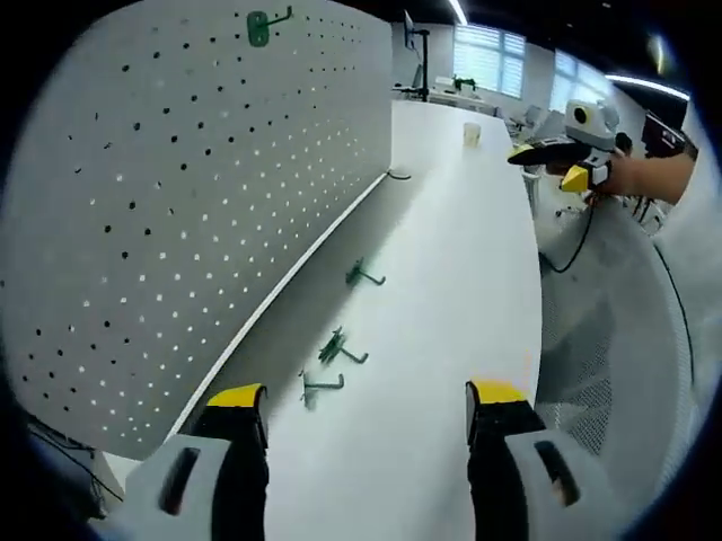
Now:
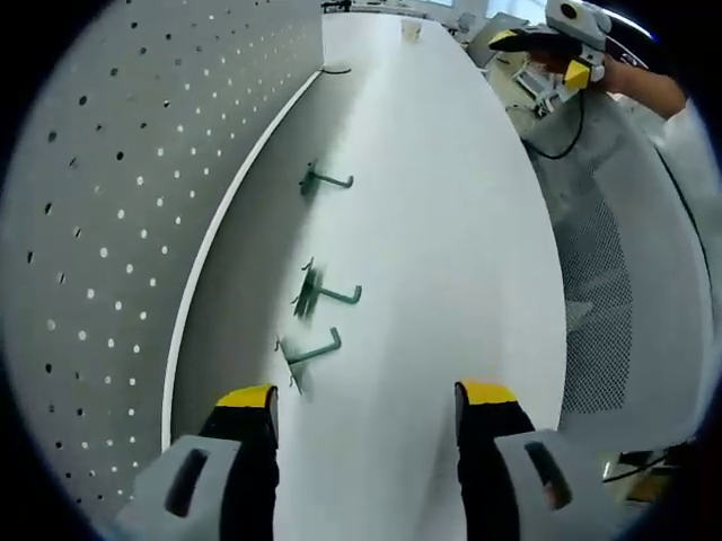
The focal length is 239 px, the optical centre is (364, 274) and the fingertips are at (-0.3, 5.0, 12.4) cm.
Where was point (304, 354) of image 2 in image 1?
[316, 384]
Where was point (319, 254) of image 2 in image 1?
[347, 326]
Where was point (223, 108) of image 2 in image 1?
[292, 207]
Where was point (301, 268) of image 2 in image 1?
[332, 331]
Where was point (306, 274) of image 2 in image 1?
[333, 335]
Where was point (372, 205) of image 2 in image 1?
[399, 298]
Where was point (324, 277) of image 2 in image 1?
[346, 341]
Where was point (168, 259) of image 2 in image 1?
[230, 311]
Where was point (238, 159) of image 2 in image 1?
[298, 254]
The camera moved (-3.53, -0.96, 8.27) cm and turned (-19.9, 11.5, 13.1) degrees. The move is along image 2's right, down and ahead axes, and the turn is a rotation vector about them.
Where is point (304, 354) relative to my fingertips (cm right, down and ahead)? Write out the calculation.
Same point in image 1: (316, 384)
Lens distortion: too large to triangulate
Depth: about 15.6 cm
Right of the camera: about -4.2 cm
Down from the camera: about 5.6 cm
From the fingertips = (right, down, depth) - fingertips = (-4.2, 5.6, 15.6) - (-0.3, 5.0, 12.4) = (-3.9, 0.6, 3.2) cm
If I closed now, would that point be between the fingertips? no
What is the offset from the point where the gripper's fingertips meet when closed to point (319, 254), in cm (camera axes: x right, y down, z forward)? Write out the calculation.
Same point in image 1: (347, 326)
Lens distortion: small
With the camera's turn undone = (347, 326) rotated by (19.9, -11.5, -13.1) degrees = (301, 251)
Parallax in x = 301 - 319 = -18 px
Pixels from centre = 301 - 364 = -63 px
Depth = (focal length * move right - pixels from centre * move ahead) / parallax = (239 * (-3.53) - (-63) * 8.27) / (-18) = (-843.67 - (-521.01)) / (-18) = -322.66 / (-18) = 17.9 cm
Right of the camera = (x - centre x) * depth / focal length = (319 - 364) * 17.9 / 239 = -3.4 cm
Down from the camera = (y - centre y) * depth / focal length = (254 - 274) * 17.9 / 239 = -1.5 cm
From the fingertips = (right, down, depth) - fingertips = (-3.4, -1.5, 17.9) - (-0.3, 5.0, 12.4) = (-3.1, -6.5, 5.5) cm
If I closed now, would that point be between the fingertips? no
